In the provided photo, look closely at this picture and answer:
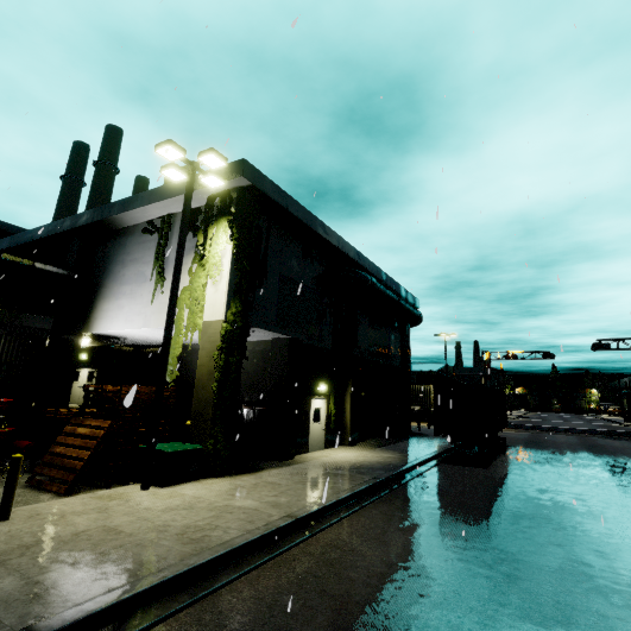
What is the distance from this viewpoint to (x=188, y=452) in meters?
11.6

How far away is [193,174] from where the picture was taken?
12.4m

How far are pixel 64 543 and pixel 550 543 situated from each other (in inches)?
373

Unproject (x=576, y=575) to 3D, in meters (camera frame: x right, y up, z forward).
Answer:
(4.60, -4.54, 6.75)

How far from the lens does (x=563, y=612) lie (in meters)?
5.58

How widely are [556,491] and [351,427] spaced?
9928 mm

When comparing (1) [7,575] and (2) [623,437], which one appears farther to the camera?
(2) [623,437]

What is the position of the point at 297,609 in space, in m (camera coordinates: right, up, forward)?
(-0.24, -4.06, 5.56)

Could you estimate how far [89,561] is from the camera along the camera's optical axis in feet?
20.6

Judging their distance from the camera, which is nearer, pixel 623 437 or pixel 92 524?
pixel 92 524

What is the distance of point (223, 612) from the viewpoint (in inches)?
214

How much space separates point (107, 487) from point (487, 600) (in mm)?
9892

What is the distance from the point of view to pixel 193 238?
50.3 ft

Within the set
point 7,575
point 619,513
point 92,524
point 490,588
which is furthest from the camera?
point 619,513

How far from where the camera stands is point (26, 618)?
476 cm

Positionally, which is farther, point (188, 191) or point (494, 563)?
point (188, 191)

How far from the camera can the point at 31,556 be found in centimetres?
640

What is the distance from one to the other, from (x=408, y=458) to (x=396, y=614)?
12566mm

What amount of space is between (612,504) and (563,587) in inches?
290

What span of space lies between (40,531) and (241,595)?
426cm

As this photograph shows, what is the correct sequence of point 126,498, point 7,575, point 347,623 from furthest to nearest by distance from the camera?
point 126,498
point 7,575
point 347,623

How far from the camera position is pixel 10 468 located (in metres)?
8.09

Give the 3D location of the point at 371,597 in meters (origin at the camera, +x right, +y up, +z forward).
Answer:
(0.85, -4.19, 5.91)
